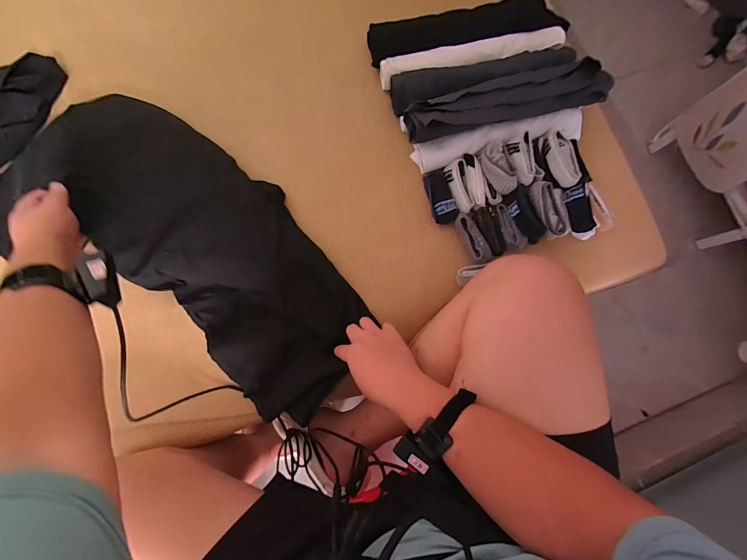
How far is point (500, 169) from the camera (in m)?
0.526
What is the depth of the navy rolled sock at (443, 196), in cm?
57.0
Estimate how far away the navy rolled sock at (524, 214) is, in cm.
53.7
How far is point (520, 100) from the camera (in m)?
0.516
